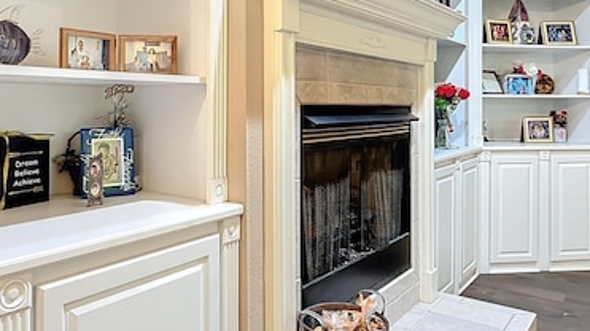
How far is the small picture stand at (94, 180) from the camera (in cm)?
144.2
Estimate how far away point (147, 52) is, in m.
1.513
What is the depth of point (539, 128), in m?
4.129
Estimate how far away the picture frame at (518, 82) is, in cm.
409.8
